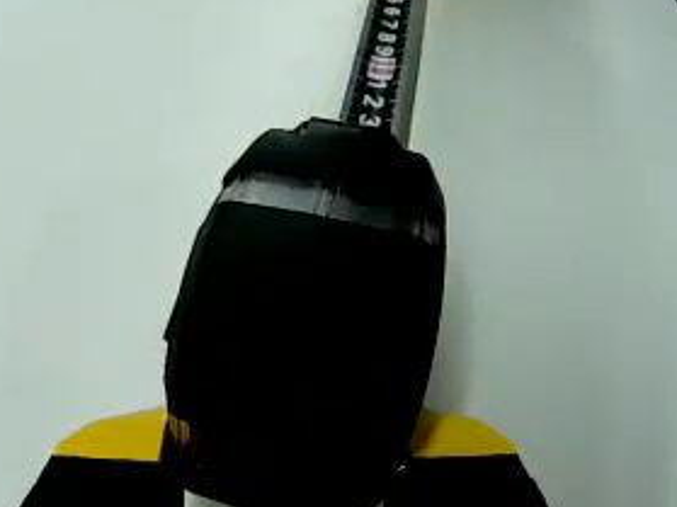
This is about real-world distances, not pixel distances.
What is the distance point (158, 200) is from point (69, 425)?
0.09m

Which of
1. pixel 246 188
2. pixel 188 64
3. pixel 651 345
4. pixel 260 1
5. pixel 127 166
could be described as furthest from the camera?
pixel 260 1

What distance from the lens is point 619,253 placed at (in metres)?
0.18

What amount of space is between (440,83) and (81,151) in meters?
0.16

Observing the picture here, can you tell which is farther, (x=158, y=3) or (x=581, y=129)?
(x=158, y=3)

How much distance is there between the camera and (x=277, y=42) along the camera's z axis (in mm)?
223

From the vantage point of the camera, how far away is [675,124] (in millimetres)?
211

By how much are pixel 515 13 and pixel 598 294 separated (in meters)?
0.16

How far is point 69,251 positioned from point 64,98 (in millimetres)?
83

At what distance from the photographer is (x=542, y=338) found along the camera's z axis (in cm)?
16.2

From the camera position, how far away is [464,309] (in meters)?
0.17

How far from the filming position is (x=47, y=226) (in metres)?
0.17

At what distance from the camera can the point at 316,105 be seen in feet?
0.67

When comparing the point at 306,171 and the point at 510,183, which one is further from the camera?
the point at 510,183

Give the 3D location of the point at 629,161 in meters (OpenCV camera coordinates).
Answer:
(0.129, -0.036, 0.198)

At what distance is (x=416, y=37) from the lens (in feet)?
0.73

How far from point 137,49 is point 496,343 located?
0.664ft

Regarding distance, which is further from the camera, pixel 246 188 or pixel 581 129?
pixel 581 129

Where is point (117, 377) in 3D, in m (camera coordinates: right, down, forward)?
(-0.069, 0.041, 0.151)

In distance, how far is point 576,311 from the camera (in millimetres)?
166

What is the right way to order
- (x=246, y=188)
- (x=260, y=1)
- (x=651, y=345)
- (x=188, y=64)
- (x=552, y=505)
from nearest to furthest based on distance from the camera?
(x=246, y=188) < (x=552, y=505) < (x=651, y=345) < (x=188, y=64) < (x=260, y=1)

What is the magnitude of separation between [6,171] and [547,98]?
242 mm

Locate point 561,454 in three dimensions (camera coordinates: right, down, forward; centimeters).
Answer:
(7.1, 6.6, 14.4)
